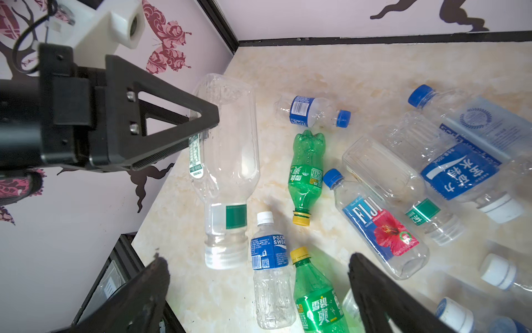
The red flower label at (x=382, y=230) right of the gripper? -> Yes.
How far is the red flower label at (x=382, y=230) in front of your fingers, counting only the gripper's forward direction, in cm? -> 12.3cm.
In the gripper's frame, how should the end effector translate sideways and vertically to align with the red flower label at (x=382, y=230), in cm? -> Right 17.4cm, then down 11.1cm.
